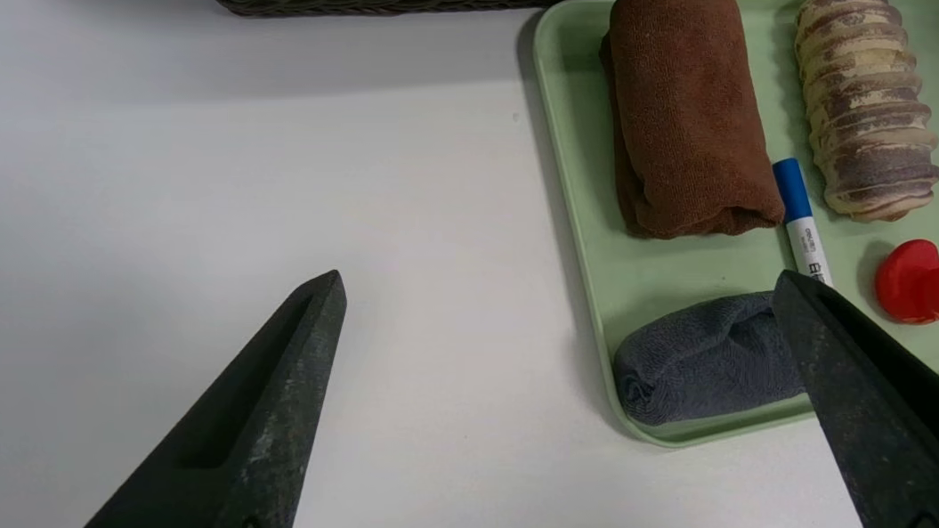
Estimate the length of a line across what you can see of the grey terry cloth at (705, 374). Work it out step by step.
Actual size ≈ 5.4 cm
Opposite edges: (687, 308), (717, 415)
Size in the image = √((717 − 687)² + (415 − 308)²) = 111 px
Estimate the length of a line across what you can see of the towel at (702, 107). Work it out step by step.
Actual size ≈ 7.9 cm
Opposite edges: (614, 125), (754, 98)
Size in the image = √((754 − 614)² + (125 − 98)²) = 143 px
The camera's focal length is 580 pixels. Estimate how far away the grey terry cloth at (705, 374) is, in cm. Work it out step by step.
Depth = focal length × actual size / size in the image = 580 × 5.4 / 111 = 28.2 cm
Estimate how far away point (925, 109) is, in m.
0.336
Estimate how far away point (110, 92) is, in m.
0.296
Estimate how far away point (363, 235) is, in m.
0.304
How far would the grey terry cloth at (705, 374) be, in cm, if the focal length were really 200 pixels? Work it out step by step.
Depth = focal length × actual size / size in the image = 200 × 5.4 / 111 = 9.7 cm
